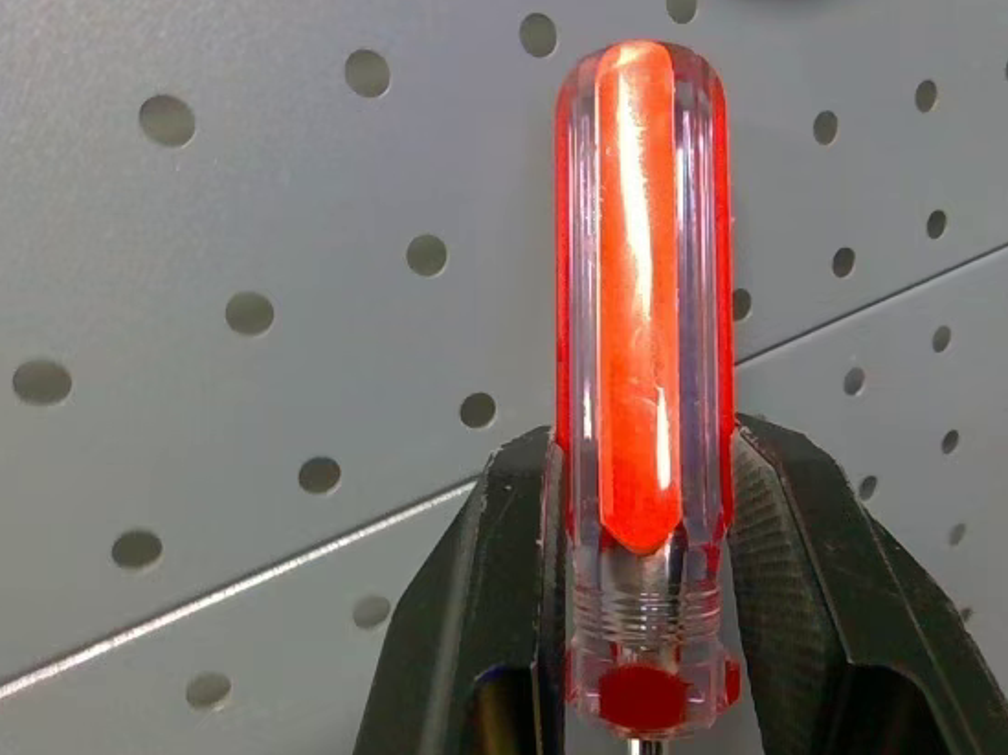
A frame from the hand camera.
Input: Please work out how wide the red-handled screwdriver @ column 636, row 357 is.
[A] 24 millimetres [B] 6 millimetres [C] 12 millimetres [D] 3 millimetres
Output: [A]
